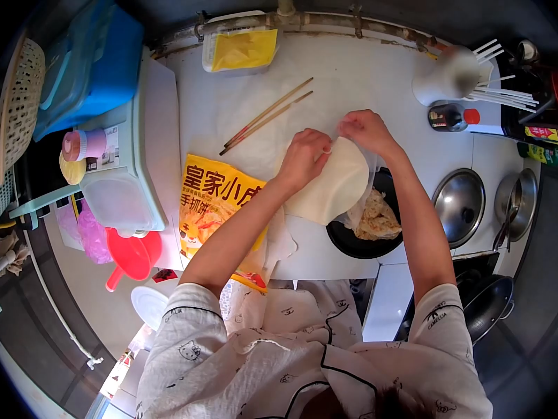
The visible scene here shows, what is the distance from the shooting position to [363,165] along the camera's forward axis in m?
0.392

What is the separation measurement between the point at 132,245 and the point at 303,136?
0.546m

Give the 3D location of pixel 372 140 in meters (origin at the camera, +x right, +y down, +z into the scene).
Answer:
(0.147, -0.110, 0.303)

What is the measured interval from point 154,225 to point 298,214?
303 mm

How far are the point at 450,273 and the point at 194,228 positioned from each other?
1.556ft

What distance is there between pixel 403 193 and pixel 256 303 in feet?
1.195

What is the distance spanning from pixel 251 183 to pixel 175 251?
32.2 centimetres

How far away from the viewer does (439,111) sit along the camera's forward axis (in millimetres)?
315

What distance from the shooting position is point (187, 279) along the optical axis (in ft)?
0.871

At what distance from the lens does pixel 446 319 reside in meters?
0.169

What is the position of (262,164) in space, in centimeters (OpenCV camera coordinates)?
(-3.5, -9.4, 44.6)

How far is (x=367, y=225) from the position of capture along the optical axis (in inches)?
17.75

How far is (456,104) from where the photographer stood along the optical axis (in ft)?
0.938

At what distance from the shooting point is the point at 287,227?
482 mm

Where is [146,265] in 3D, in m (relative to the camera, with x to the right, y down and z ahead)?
(-0.369, 0.154, 0.497)

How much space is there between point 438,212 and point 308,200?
0.345 m

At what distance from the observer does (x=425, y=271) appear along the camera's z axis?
0.787ft

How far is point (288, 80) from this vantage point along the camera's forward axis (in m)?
0.384
